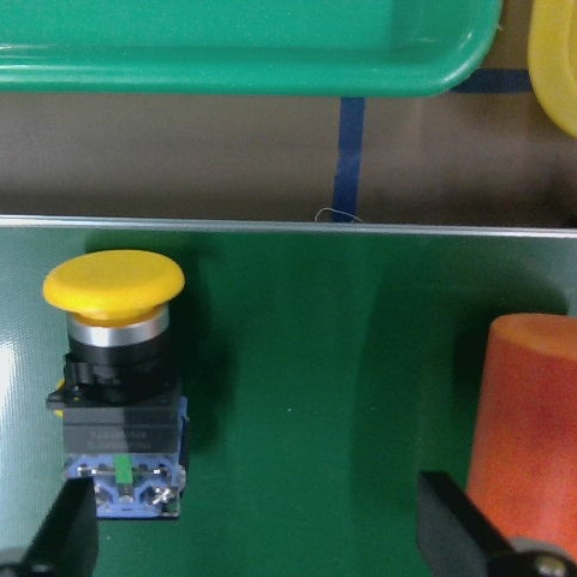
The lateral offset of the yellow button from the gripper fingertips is 3.9 cm to the left.
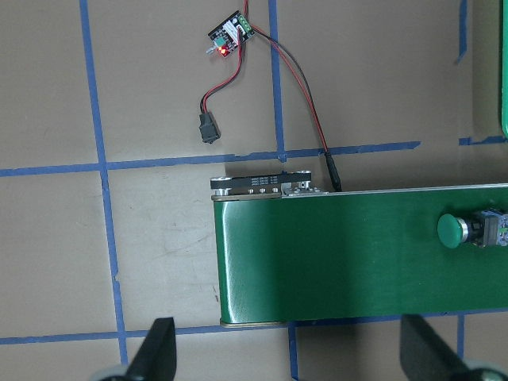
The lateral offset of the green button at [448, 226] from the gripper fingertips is 20.5 cm to the right.
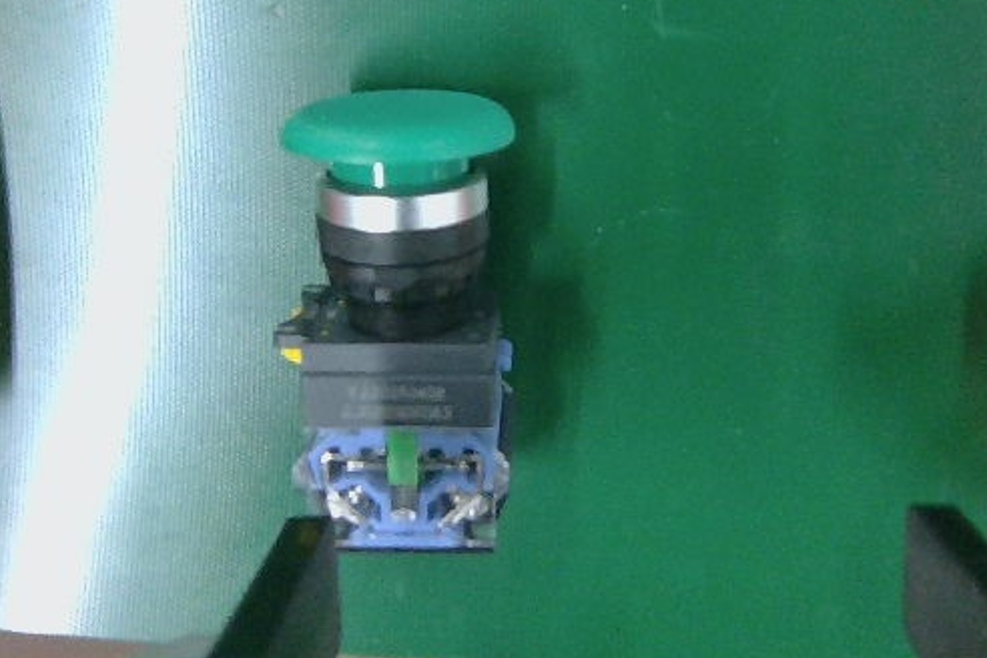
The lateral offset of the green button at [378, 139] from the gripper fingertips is 3.8 cm to the left.
